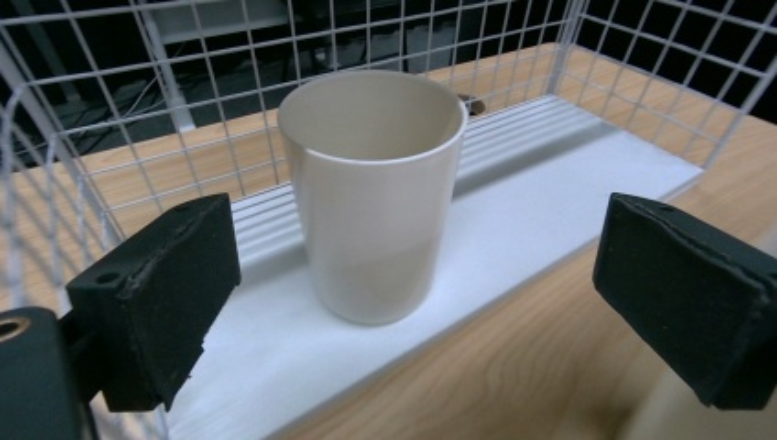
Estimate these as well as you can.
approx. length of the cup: 11.7 cm
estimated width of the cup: 6.0 cm
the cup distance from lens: 18.9 cm
